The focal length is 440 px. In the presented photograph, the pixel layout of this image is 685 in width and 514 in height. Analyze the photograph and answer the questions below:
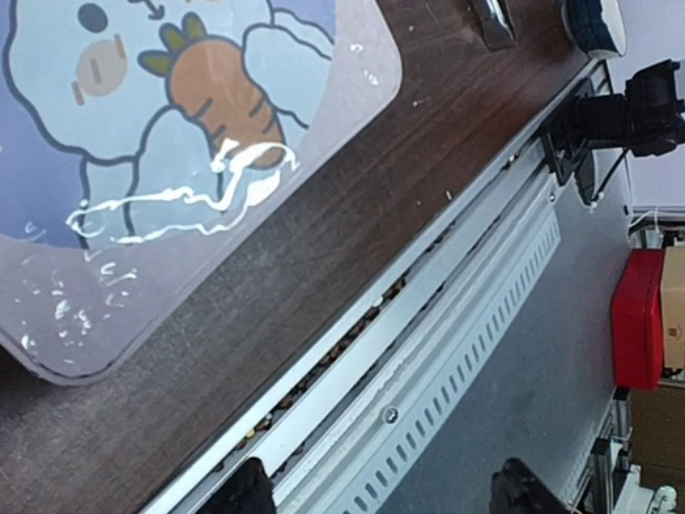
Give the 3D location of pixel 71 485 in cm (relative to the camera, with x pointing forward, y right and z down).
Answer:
(14.8, -11.8, 9.7)

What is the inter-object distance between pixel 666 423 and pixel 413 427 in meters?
2.733

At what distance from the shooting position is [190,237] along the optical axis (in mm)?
122

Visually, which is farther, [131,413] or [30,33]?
[131,413]

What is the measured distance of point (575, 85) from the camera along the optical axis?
0.468 meters

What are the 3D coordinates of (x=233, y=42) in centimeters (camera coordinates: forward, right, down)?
(12.4, -3.5, -6.6)

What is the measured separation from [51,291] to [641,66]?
70.7 cm

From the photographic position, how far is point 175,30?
110mm

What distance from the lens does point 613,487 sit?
0.634m

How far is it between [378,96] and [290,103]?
4.5cm

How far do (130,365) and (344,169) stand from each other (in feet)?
0.490

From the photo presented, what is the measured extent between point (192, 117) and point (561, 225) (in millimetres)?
410

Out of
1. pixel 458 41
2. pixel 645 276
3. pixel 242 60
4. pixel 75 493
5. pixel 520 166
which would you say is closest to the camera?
pixel 242 60

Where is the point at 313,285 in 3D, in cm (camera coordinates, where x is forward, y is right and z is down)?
(22.9, -1.5, 1.5)

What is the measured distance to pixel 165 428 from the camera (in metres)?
0.178

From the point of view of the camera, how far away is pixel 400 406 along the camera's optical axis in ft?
0.886

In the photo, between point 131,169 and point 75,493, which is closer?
point 131,169

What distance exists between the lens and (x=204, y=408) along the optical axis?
19.1 cm

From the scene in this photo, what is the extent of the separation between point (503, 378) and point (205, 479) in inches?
10.39

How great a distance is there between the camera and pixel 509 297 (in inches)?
13.84

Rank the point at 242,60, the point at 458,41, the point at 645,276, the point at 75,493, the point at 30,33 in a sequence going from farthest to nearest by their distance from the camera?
the point at 645,276 > the point at 458,41 > the point at 75,493 > the point at 242,60 > the point at 30,33

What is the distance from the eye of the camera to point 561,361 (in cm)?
43.9
